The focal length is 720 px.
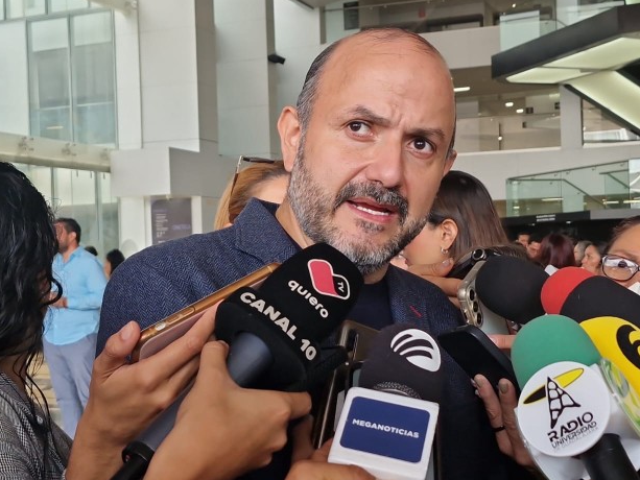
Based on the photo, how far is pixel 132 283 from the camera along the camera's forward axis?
1.29 m

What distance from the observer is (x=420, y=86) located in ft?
4.37

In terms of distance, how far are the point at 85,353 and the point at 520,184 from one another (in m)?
10.7

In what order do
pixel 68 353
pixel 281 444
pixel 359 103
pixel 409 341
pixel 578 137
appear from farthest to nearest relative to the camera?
pixel 578 137
pixel 68 353
pixel 359 103
pixel 409 341
pixel 281 444

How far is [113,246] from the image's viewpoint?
12.8 meters

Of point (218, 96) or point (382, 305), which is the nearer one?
point (382, 305)

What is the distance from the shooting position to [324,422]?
0.95m

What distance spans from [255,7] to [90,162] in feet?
18.5

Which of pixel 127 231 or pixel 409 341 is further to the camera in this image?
pixel 127 231

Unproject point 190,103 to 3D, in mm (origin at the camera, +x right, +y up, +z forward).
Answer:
(-2345, 2467, 13014)

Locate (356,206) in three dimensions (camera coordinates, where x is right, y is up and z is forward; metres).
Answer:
(0.07, 0.06, 1.34)

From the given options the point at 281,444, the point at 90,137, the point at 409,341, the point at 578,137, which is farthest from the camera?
the point at 578,137

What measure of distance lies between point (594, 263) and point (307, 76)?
10.0 feet

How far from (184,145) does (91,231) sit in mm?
2241

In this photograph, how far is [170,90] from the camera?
42.8ft

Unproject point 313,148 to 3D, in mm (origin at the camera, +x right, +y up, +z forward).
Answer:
(-12, 177, 1400)

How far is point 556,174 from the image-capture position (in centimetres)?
1365

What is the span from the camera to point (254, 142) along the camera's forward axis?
15545mm

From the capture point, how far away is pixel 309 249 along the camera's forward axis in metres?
1.01

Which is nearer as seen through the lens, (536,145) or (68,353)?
(68,353)

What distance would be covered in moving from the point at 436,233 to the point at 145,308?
1791 mm

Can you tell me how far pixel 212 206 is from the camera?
1339 cm

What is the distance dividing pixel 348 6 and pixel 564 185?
705 cm
